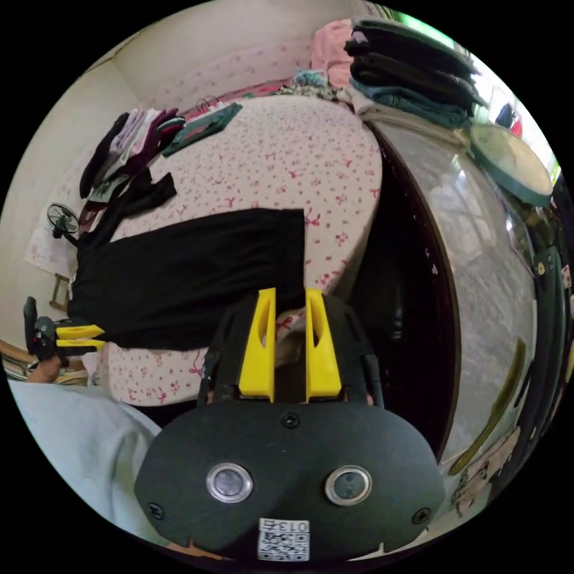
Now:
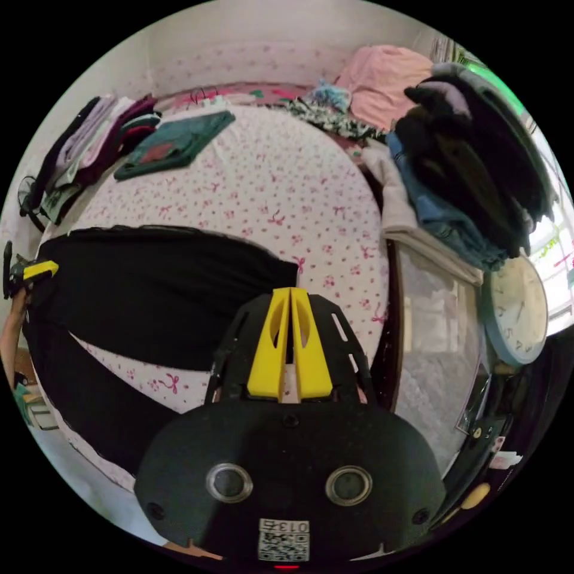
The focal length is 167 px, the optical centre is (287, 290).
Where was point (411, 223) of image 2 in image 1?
[370, 102]
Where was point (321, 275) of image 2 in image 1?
[325, 139]
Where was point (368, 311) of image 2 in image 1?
[365, 148]
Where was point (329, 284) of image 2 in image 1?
[332, 141]
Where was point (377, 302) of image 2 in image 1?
[370, 145]
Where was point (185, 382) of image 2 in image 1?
[239, 198]
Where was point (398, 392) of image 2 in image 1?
[413, 175]
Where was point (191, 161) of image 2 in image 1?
[222, 127]
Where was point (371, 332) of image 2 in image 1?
[372, 155]
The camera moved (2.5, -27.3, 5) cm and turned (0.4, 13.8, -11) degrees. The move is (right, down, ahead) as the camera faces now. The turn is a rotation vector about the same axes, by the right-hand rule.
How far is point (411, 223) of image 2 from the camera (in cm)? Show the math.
Same point in image 1: (370, 102)
Lens distortion: too large to triangulate
Depth ≈ 19.1 cm
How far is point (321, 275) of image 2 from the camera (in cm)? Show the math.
Same point in image 1: (325, 139)
Lens distortion: too large to triangulate
Depth ≈ 22.4 cm
